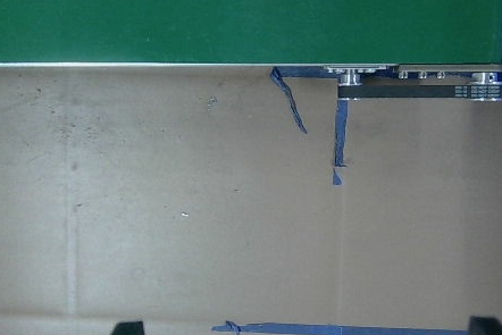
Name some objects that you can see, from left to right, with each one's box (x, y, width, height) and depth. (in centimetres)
- blue tape: [276, 66, 62, 12], 47.1 cm
- blue tape: [334, 99, 15, 68], 47.5 cm

